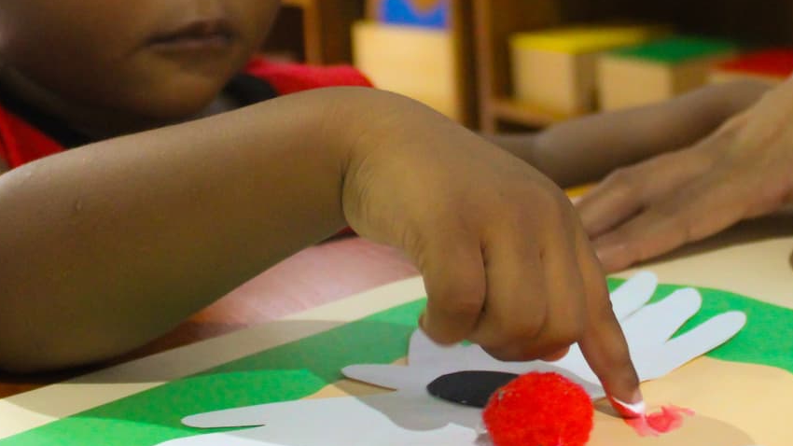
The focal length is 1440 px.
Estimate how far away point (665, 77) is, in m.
2.01
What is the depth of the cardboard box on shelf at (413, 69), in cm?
241.4
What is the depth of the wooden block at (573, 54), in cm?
213.3
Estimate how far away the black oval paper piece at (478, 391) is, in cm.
55.1
